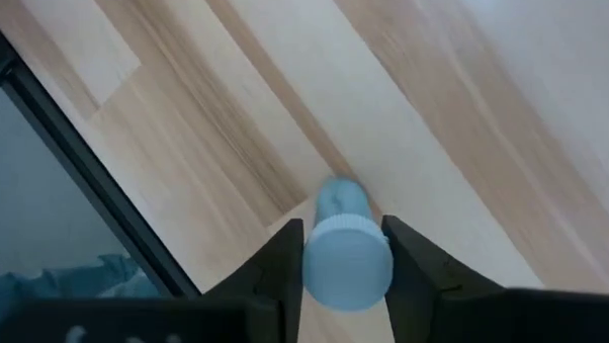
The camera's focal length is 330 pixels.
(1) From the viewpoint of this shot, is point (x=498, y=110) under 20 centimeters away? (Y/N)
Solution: Y
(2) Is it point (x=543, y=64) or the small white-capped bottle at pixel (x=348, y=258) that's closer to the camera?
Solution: the small white-capped bottle at pixel (x=348, y=258)
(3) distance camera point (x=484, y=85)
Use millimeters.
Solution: 128 millimeters
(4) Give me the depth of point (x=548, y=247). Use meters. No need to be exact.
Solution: 0.13 meters
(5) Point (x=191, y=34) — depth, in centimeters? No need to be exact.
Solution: 15 centimeters
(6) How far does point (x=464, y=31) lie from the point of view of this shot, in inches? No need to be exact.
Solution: 5 inches
